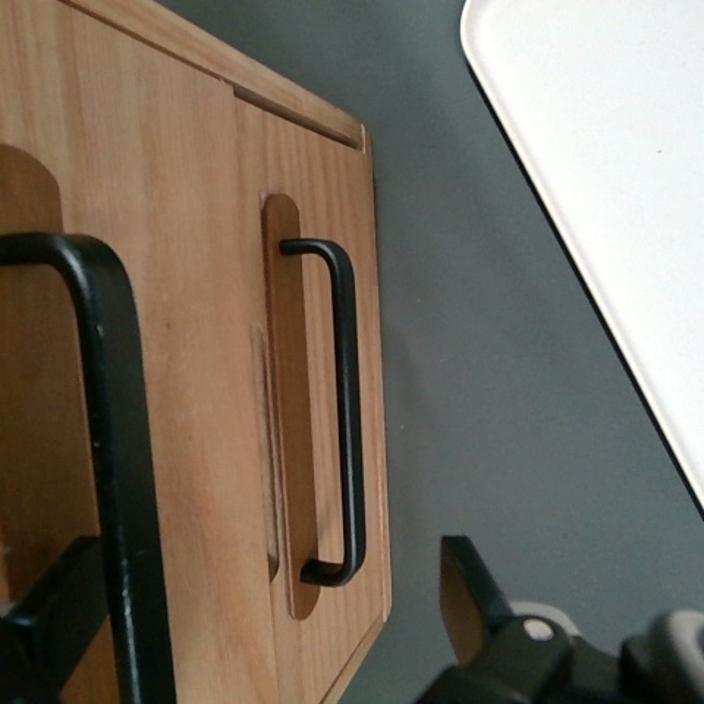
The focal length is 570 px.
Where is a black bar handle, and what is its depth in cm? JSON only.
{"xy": [93, 272], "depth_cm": 12.2}
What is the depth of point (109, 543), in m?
0.12
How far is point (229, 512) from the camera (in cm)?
22.2
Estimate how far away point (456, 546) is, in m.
0.13
